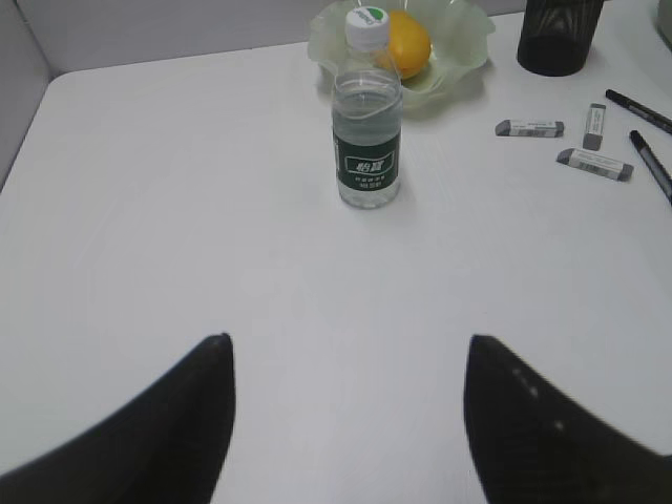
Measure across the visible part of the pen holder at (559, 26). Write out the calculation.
Physical size ≈ 7.5 cm
Edge pixels: (523, 27), (591, 41)
Size in the image = √((591 - 523)² + (41 - 27)²) = 69 px
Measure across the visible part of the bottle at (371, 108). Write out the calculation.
Physical size ≈ 5.6 cm
Edge pixels: (332, 108), (401, 108)
Size in the image = 401 - 332 = 69 px
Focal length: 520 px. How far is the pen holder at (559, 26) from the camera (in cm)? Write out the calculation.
Depth = focal length · physical size / size in the image = 520 · 7.5 / 69 = 56.5 cm
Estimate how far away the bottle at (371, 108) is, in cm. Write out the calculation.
Depth = focal length · physical size / size in the image = 520 · 5.6 / 69 = 42.2 cm
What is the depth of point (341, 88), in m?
0.41
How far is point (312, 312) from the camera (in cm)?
41.1
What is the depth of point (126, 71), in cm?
67.0
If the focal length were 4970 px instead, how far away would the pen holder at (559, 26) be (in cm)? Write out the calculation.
Depth = focal length · physical size / size in the image = 4970 · 7.5 / 69 = 540.2 cm
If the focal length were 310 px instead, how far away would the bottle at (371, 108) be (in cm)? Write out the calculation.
Depth = focal length · physical size / size in the image = 310 · 5.6 / 69 = 25.2 cm
